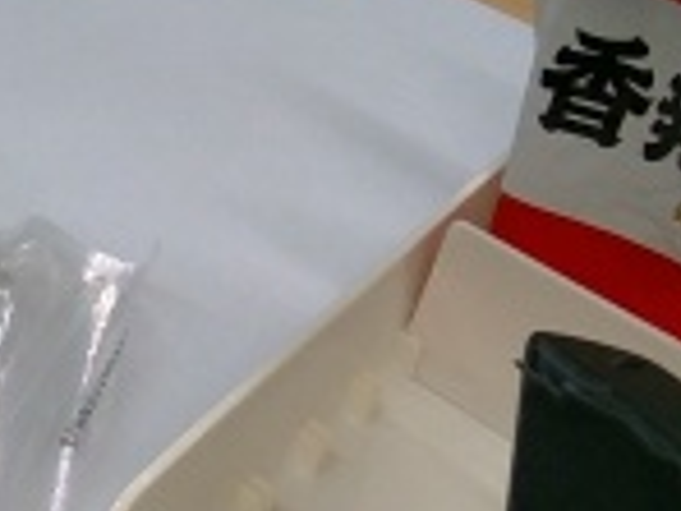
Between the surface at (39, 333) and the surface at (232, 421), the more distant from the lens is the surface at (39, 333).
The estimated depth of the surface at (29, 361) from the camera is 29 cm.
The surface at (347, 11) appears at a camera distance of 47 cm.
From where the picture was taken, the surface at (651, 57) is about 26 cm away.
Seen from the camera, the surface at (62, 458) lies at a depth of 27 cm.
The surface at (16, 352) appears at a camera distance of 29 cm.
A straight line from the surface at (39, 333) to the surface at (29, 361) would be 1 cm long.
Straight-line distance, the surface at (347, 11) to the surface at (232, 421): 29 cm.
